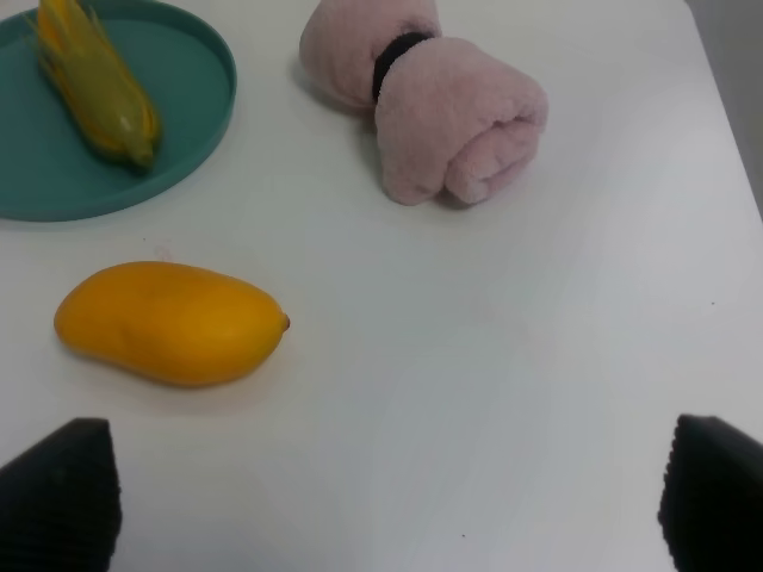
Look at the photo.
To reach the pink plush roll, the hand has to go right.
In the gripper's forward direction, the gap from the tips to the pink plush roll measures 325 millimetres.
